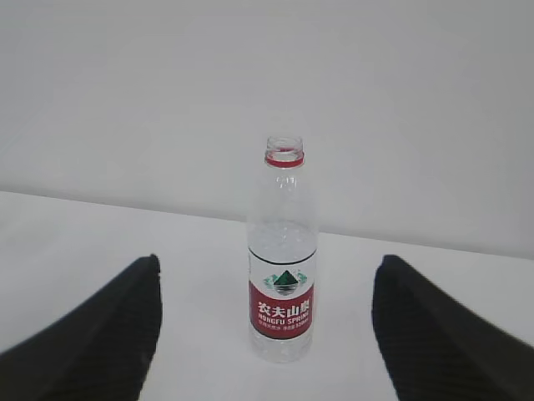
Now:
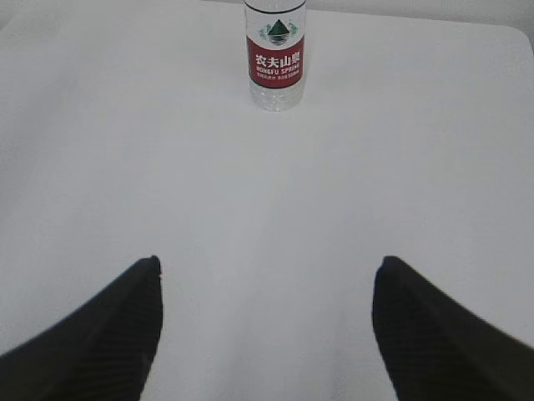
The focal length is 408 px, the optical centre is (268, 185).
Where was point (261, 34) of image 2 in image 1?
[266, 283]
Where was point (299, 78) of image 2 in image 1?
[308, 327]
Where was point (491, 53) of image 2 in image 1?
[519, 294]
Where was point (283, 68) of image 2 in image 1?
[290, 318]
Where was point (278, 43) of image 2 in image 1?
[285, 292]
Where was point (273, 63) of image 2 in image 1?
[278, 313]
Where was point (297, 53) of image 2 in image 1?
[306, 302]
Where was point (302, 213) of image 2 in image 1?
out of view
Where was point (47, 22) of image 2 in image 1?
[40, 239]
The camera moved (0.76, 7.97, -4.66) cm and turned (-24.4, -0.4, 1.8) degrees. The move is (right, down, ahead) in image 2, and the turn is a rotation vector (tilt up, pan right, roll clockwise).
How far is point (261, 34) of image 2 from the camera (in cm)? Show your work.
Same point in image 1: (266, 283)
Lens distortion: small
Corrected for the turn = (266, 283) rotated by (24.4, 0.4, -1.8) degrees = (269, 106)
Disparity in y = 106 - 34 = 72 px
Pixels from centre = 106 - 185 = -79 px
Depth = (focal length · move down - pixels from centre · move ahead) / disparity = (408 · 7.97 - (-79) · (-4.66)) / 72 = (3251.76 - 368.14) / 72 = 2883.62 / 72 = 40.1 cm
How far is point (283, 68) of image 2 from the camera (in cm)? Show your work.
Same point in image 1: (290, 318)
Lens distortion: small
Corrected for the turn = (290, 318) rotated by (24.4, 0.4, -1.8) degrees = (293, 139)
Disparity in y = 139 - 68 = 71 px
Pixels from centre = 139 - 185 = -46 px
Depth = (focal length · move down - pixels from centre · move ahead) / disparity = (408 · 7.97 - (-46) · (-4.66)) / 71 = (3251.76 - 214.36) / 71 = 3037.4 / 71 = 42.8 cm
